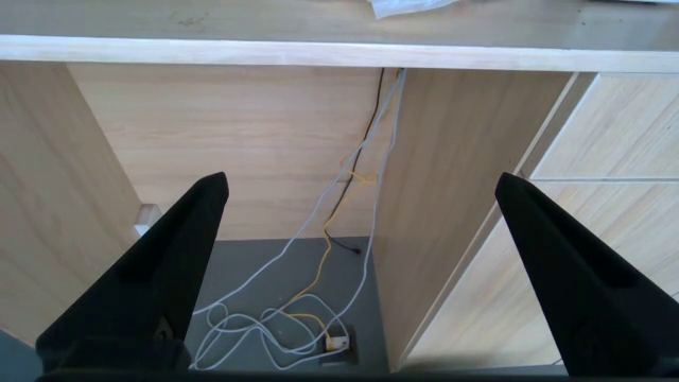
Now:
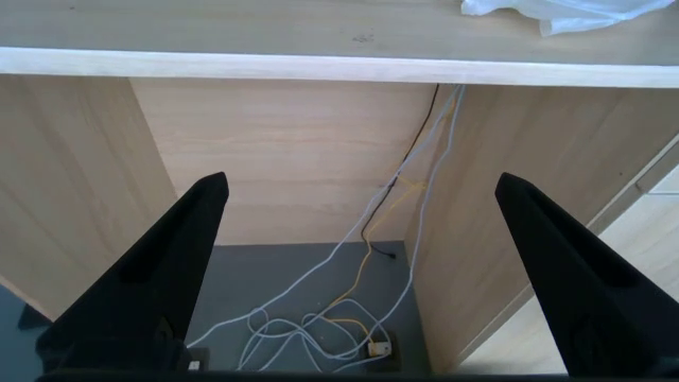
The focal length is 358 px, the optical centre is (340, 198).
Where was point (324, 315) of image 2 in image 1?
[283, 310]
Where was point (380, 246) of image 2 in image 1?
[345, 242]
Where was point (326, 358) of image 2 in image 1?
[282, 352]
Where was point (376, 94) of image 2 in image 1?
[321, 88]
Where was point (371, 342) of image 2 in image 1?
[328, 336]
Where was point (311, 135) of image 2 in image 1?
[261, 129]
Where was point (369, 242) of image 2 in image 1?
[330, 238]
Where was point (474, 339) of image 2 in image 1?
[416, 332]
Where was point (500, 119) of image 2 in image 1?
[431, 110]
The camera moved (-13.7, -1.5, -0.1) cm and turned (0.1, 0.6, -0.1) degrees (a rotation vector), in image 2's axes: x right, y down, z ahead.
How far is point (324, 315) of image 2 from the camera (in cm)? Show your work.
Same point in image 1: (283, 310)
Lens distortion: small
Without the rotation = (283, 310) rotated by (-0.1, -0.6, 0.1) degrees = (279, 311)
Disparity in x = 279 − 324 = -45 px
Pixels from centre = 279 − 340 = -61 px
Depth = (focal length × move right − pixels from centre × move ahead) ÷ disparity = (358 × (-13.7) − (-61) × (-0.1)) ÷ (-45) = (-4904.6 − 6.1) ÷ (-45) = -4910.7 ÷ (-45) = 109.1 cm
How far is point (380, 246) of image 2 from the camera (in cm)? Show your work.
Same point in image 1: (345, 242)
Lens distortion: small
Without the rotation = (345, 242) rotated by (-0.1, -0.6, 0.1) degrees = (341, 243)
Disparity in x = 341 − 380 = -39 px
Pixels from centre = 341 − 340 = 1 px
Depth = (focal length × move right − pixels from centre × move ahead) ÷ disparity = (358 × (-13.7) − 1 × (-0.1)) ÷ (-39) = (-4904.6 − (-0.1)) ÷ (-39) = -4904.5 ÷ (-39) = 125.8 cm
